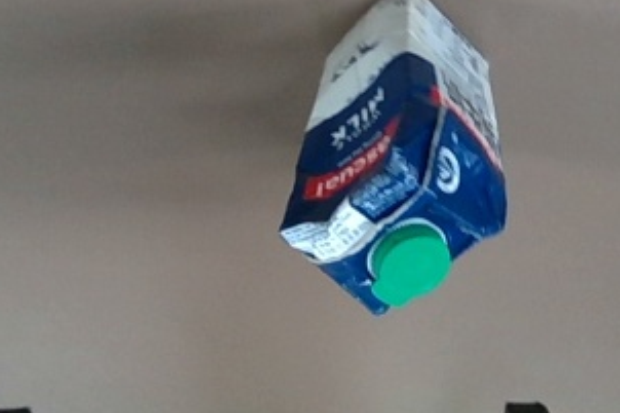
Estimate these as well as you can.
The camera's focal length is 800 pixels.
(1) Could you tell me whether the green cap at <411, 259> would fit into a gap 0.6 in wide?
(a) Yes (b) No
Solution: b
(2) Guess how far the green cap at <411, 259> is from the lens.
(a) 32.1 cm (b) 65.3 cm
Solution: a
